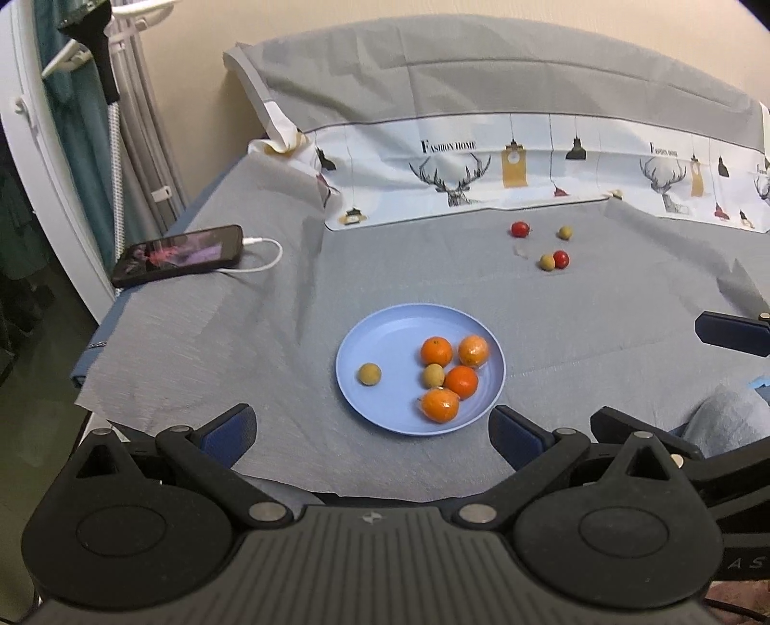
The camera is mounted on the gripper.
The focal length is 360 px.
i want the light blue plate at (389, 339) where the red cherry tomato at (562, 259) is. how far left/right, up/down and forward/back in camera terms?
29.8 cm right, then 12.8 cm up, then 8.1 cm forward
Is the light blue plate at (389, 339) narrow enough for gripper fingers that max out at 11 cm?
No
